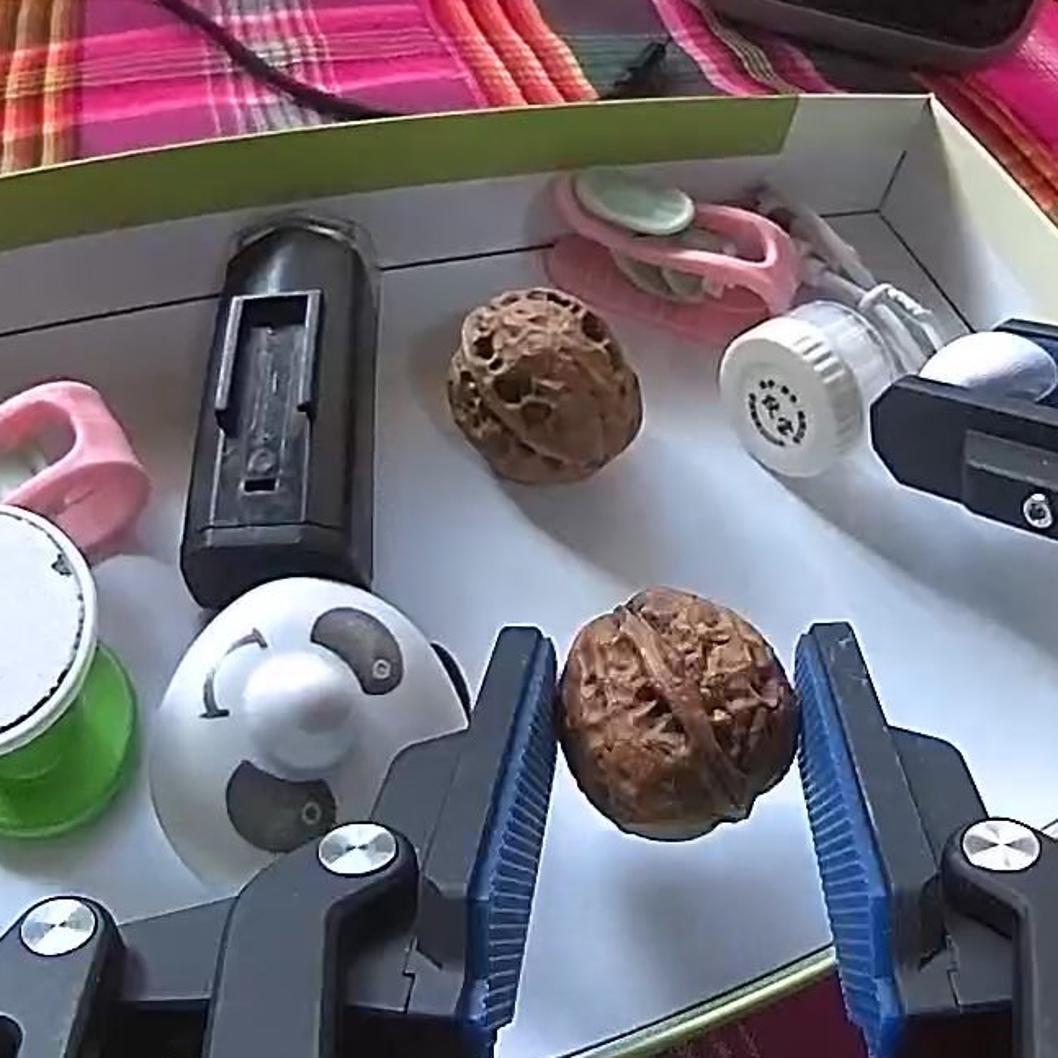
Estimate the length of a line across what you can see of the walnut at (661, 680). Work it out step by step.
True size ≈ 2.9 cm
Endpoints: (628, 600), (722, 827)
Apparent size = sqrt((722 - 628)^2 + (827 - 600)^2) = 246 px
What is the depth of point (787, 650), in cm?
15.7
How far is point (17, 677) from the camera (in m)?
0.091
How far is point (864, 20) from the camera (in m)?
0.280
